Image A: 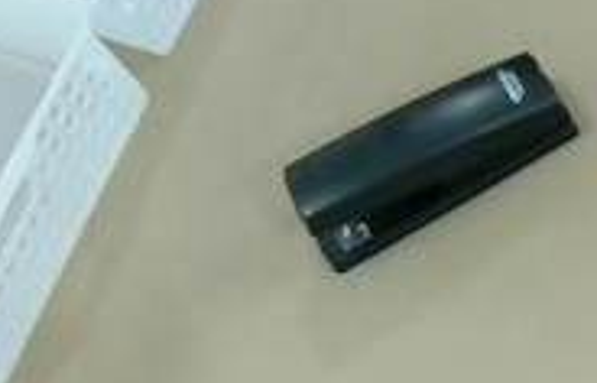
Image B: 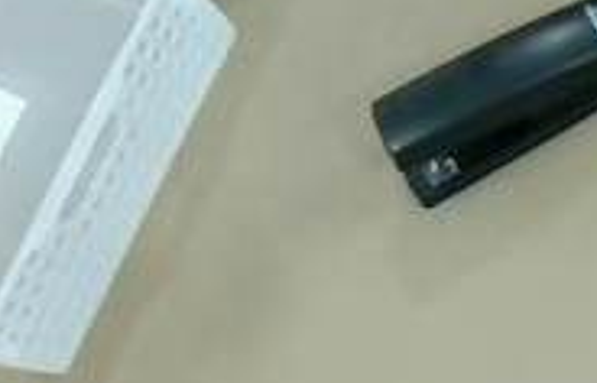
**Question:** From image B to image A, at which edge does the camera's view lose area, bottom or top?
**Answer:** Bottom.

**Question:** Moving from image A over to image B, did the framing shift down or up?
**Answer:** Down.

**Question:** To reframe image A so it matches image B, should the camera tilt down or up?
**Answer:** Down.

